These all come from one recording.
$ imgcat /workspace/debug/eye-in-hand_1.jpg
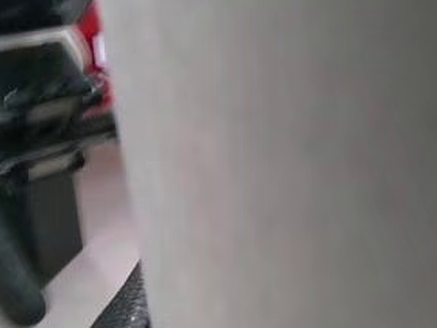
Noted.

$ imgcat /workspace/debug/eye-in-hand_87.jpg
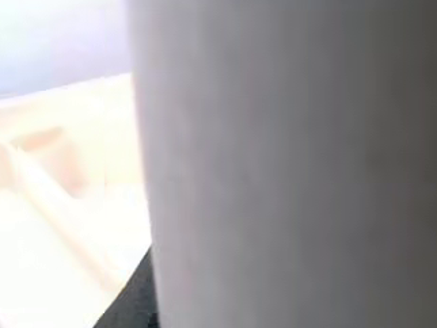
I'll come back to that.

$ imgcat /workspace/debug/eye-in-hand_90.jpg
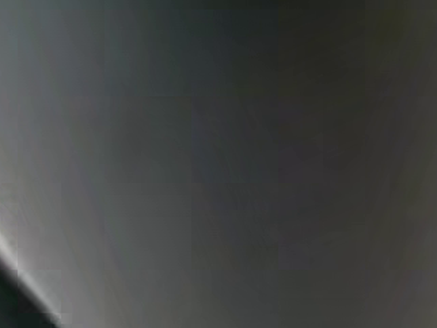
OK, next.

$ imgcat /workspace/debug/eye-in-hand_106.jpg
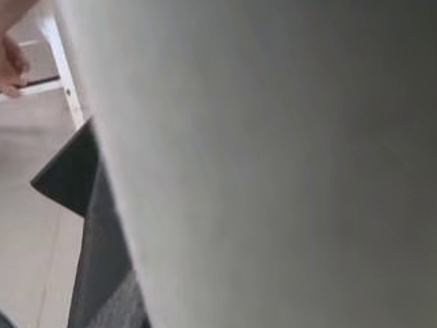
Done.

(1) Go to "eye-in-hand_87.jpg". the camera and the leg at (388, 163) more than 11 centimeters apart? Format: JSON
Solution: {"value": false}
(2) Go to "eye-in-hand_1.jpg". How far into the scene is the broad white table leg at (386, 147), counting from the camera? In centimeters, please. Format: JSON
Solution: {"value_cm": 4.3}
